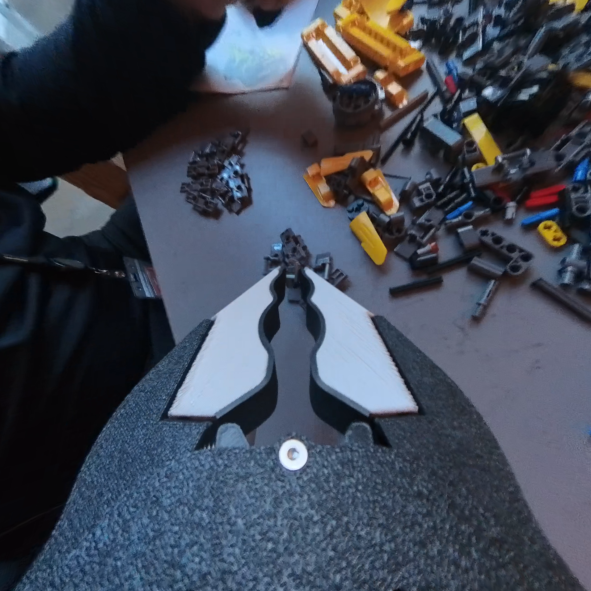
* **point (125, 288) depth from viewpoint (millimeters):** 326
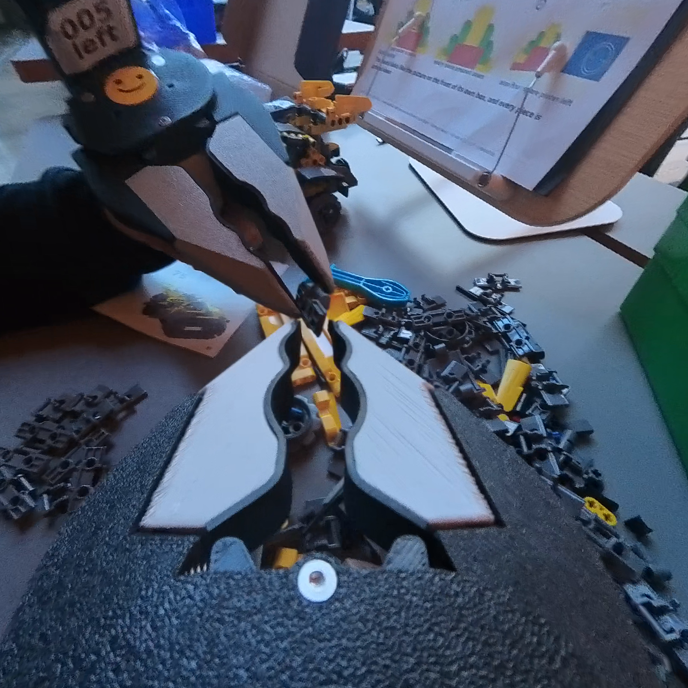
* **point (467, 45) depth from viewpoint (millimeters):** 322
